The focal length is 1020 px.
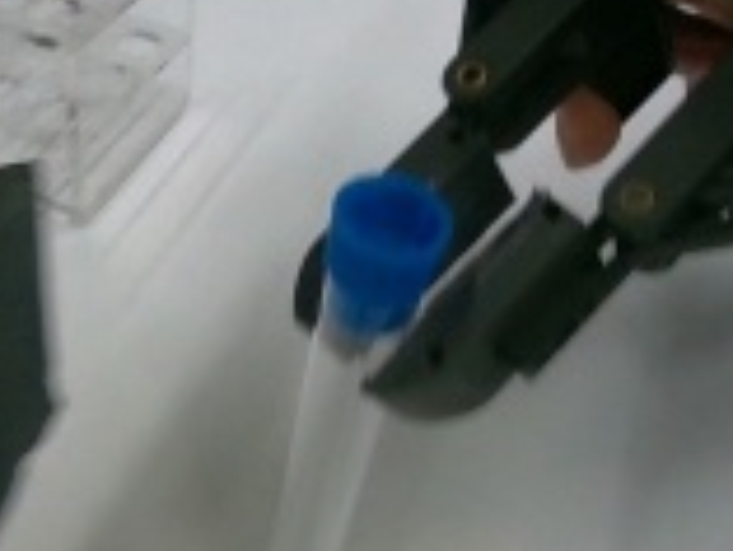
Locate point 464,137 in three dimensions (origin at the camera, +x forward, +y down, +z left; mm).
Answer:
(170, -23, -16)

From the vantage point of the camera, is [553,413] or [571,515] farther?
[553,413]

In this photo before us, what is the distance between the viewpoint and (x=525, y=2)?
0.561 ft

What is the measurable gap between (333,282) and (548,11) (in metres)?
0.062

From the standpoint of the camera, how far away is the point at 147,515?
10.33 inches

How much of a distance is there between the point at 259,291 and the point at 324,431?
0.150 metres

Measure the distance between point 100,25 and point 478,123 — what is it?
0.166 meters

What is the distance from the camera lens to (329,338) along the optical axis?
0.520 feet

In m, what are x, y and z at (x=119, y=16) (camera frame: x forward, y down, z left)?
(0.302, -0.079, 0.076)

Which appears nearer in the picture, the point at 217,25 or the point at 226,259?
the point at 226,259

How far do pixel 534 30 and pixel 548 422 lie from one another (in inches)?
6.34

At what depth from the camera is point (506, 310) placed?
0.484ft

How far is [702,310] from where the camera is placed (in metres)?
0.347

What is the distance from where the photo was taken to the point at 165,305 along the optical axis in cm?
31.3

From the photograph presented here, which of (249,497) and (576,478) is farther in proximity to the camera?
(576,478)

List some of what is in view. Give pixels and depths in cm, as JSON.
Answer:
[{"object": "tube", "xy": [338, 403], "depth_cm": 17.0}]

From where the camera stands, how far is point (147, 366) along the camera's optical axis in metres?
0.295

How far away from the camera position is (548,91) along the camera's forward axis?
179 millimetres
